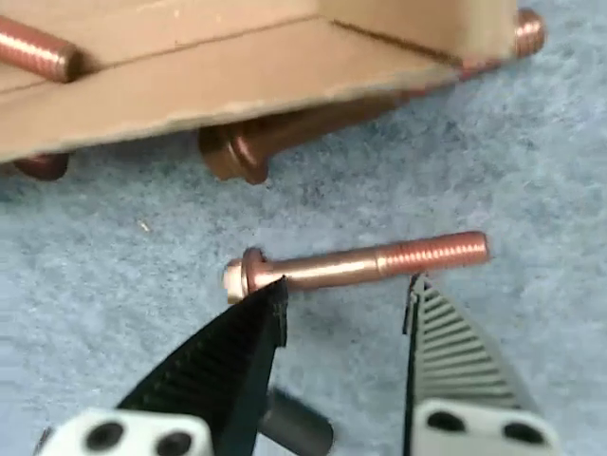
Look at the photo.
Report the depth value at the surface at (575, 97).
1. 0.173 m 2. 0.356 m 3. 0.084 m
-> 3.
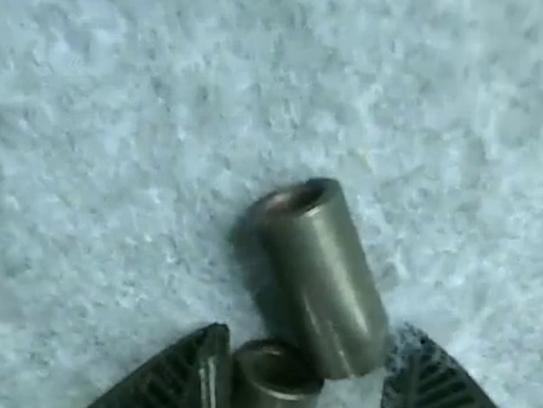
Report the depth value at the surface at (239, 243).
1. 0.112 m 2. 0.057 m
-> 1.
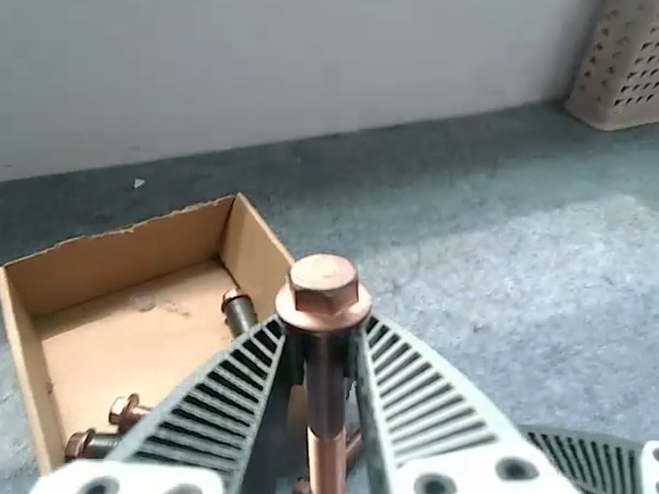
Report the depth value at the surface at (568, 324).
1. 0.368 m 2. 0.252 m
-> 1.
